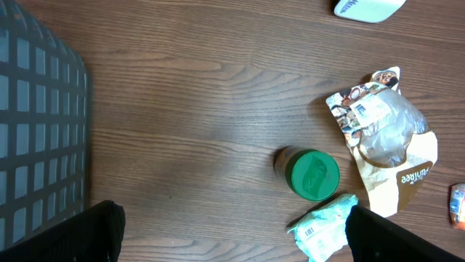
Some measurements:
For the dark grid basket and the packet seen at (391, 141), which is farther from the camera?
packet
